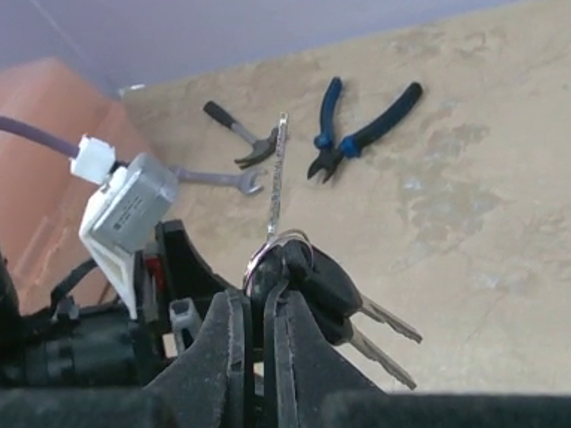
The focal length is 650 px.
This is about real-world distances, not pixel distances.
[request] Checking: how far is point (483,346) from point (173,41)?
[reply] 624 mm.
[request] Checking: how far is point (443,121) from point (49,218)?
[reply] 423 mm.
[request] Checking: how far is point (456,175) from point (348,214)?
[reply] 112 mm.
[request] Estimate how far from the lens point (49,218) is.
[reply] 683 mm.
